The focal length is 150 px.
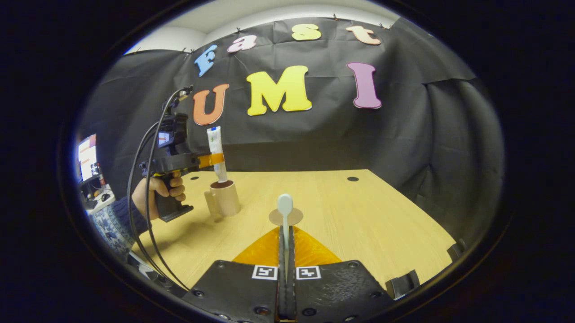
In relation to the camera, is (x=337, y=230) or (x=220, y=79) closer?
(x=337, y=230)

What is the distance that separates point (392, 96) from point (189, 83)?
149.2 cm

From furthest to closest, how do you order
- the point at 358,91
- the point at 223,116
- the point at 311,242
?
1. the point at 223,116
2. the point at 358,91
3. the point at 311,242

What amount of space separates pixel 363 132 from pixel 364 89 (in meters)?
0.259

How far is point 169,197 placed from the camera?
20.5cm

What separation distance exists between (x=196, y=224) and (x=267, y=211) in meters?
0.225

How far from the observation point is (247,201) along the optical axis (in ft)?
1.559

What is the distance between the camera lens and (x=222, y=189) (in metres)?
0.377

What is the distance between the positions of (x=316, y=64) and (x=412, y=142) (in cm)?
72.0

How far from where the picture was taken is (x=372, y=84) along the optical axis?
53.9cm

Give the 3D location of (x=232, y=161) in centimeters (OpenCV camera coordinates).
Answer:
(-33.6, -2.2, 81.3)

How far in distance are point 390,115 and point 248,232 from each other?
0.829m

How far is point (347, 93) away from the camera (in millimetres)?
601

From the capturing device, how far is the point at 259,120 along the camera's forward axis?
752 millimetres

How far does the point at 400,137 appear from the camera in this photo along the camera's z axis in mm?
581

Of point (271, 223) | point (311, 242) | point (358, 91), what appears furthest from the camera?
point (358, 91)

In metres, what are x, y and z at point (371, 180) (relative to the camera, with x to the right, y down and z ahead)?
(0.368, 0.079, 0.570)

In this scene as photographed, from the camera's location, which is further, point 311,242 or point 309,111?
point 309,111

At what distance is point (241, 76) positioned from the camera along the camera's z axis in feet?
2.392

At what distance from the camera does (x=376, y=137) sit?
24.97 inches

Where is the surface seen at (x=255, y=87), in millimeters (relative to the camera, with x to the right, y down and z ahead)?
(-200, -522, 728)

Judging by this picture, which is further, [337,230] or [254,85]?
[254,85]

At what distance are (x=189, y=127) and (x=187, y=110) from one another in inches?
6.65
